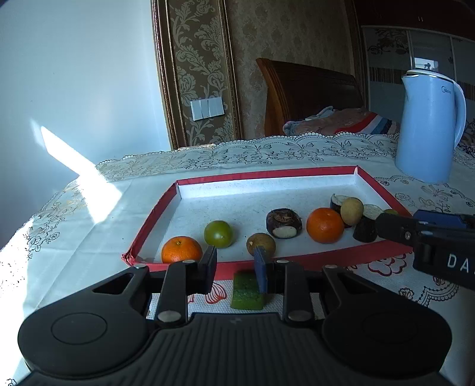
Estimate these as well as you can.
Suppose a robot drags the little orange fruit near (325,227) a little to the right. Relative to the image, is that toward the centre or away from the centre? away from the centre
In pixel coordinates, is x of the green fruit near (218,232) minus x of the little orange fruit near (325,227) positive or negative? negative
